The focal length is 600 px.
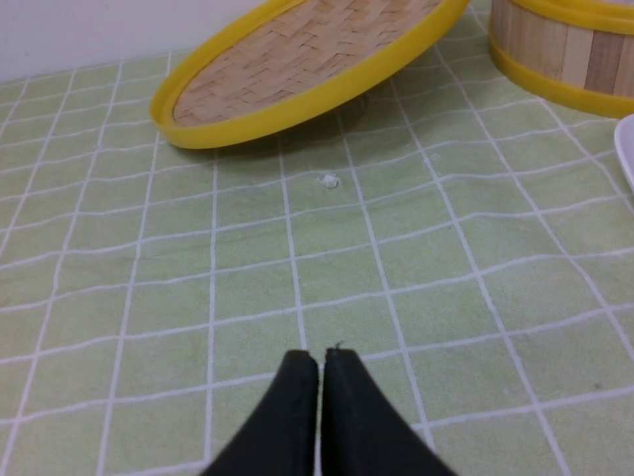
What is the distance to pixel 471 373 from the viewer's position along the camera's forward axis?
0.891 ft

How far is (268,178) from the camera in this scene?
1.342 ft

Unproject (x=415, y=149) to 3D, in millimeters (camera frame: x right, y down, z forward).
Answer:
(67, -60, 408)

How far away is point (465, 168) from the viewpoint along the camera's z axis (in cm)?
38.5

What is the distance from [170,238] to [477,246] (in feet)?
0.61

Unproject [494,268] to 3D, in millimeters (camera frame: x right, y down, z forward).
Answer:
(94, 16, 316)

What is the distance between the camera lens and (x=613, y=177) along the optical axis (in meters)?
0.36

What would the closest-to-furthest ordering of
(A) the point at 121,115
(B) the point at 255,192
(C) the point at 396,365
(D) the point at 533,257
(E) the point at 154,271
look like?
(C) the point at 396,365
(D) the point at 533,257
(E) the point at 154,271
(B) the point at 255,192
(A) the point at 121,115

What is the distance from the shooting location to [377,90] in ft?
1.57

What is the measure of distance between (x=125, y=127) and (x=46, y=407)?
26.7 centimetres

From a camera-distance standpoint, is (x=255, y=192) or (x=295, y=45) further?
(x=295, y=45)

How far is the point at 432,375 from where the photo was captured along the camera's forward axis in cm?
27.4

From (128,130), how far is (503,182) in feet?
0.98

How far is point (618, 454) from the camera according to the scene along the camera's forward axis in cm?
23.5

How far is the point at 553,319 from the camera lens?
0.29 m

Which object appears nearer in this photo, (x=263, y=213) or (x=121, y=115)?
(x=263, y=213)

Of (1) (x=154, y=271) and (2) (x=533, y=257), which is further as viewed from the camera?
(1) (x=154, y=271)

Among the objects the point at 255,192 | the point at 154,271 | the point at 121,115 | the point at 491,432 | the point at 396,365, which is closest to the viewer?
the point at 491,432

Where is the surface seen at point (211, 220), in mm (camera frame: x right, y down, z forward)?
(-68, -11, 383)

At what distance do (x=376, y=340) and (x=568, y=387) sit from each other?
87 mm

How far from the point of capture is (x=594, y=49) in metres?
0.39

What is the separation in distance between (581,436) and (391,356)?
0.09 m

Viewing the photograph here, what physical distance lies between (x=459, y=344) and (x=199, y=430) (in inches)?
5.02
